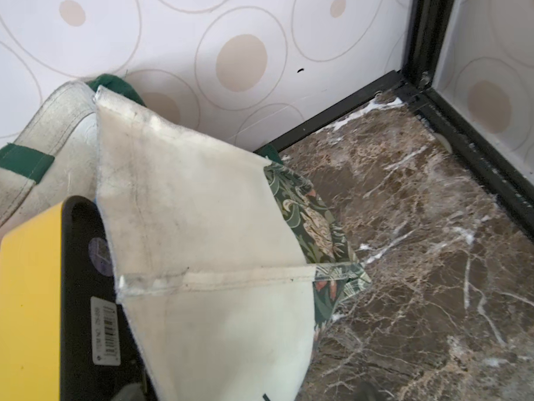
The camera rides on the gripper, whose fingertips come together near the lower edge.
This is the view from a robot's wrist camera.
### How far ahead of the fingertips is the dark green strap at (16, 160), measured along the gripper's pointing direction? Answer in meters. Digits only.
0.168

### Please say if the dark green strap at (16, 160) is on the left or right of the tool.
left

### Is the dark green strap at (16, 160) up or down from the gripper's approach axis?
up

